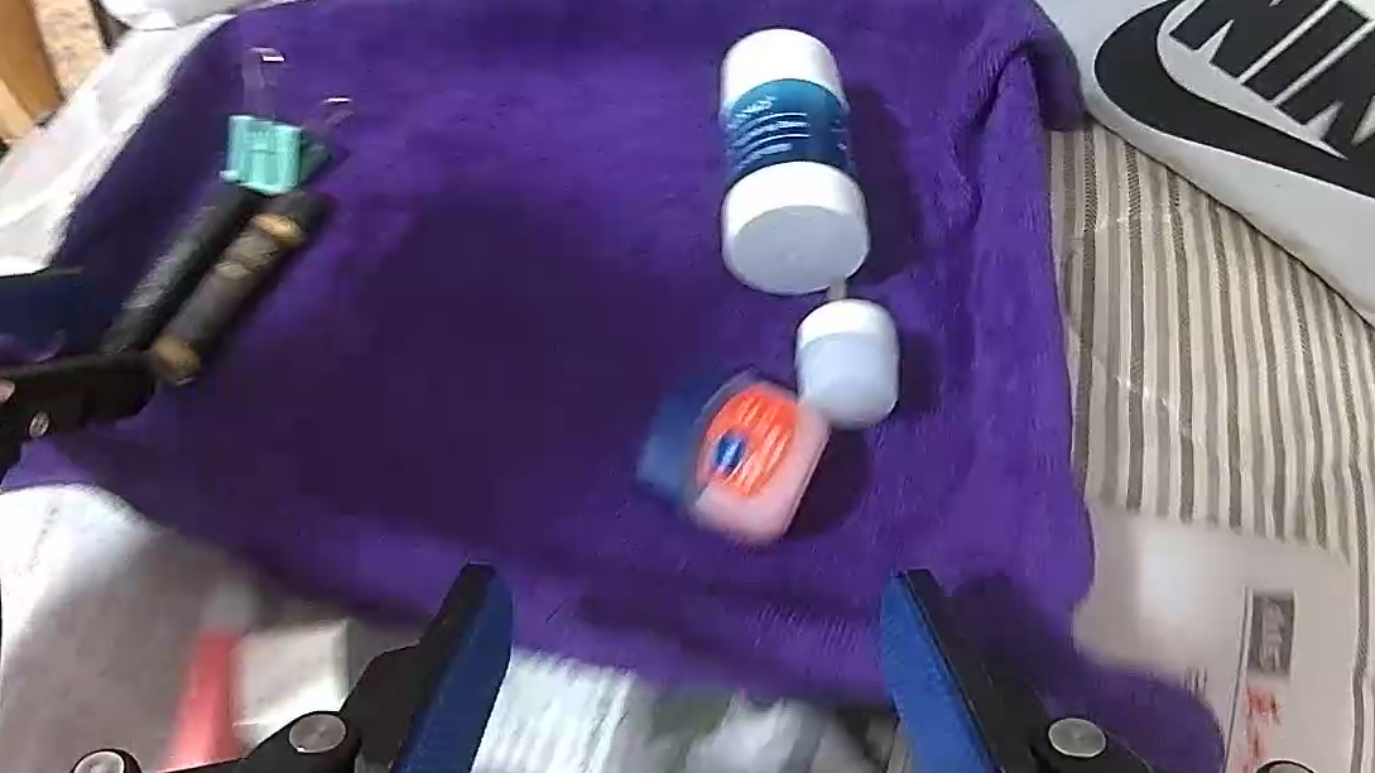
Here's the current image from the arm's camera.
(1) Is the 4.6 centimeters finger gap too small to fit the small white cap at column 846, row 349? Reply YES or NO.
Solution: NO
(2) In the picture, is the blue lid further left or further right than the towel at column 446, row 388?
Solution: right
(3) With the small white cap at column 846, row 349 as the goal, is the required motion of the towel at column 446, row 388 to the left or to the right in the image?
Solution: right
